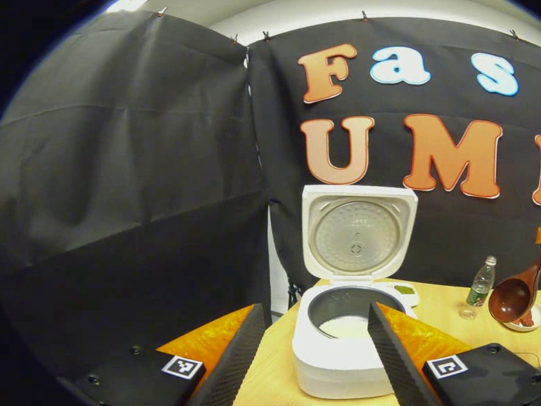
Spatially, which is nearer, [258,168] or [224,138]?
[224,138]

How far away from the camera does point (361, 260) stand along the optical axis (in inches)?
19.19

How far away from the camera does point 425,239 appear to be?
2.235 ft

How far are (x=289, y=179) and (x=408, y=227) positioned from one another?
759 mm

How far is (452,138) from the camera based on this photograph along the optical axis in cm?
55.6

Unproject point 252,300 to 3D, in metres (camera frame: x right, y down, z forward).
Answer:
(-0.121, 0.607, 1.134)

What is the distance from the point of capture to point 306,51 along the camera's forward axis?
35.23 inches

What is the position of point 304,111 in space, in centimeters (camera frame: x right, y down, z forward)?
(14.1, -49.4, 97.4)

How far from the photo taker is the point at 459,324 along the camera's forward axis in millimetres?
370

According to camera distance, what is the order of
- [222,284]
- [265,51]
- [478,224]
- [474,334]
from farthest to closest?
[265,51] > [222,284] > [478,224] > [474,334]

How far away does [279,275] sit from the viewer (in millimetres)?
1302

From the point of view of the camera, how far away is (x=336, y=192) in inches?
16.98

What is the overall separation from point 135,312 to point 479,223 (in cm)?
119.2

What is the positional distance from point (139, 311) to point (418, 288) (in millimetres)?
966

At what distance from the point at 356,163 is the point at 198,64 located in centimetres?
86.6

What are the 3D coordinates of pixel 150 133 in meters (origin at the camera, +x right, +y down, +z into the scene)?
(-0.391, -0.252, 0.613)

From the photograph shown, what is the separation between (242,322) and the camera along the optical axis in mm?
116

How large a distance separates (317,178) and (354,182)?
0.619 ft

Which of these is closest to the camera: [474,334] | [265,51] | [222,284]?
[474,334]

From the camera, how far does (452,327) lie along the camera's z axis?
371mm

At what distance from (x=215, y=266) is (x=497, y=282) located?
3.687 feet

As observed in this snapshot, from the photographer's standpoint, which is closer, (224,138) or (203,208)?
(203,208)
